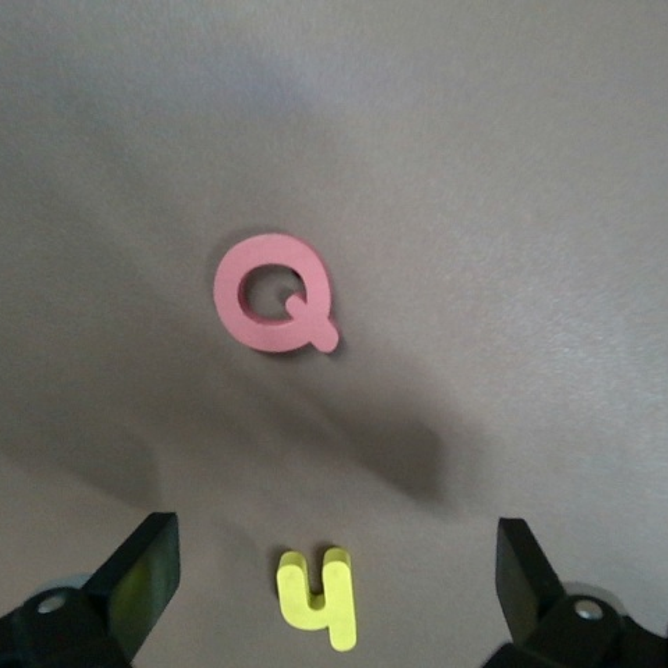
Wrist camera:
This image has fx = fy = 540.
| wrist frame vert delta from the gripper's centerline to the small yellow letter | Down by 2.4 cm |
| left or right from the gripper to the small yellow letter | Left |
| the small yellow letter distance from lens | 17.0 cm |
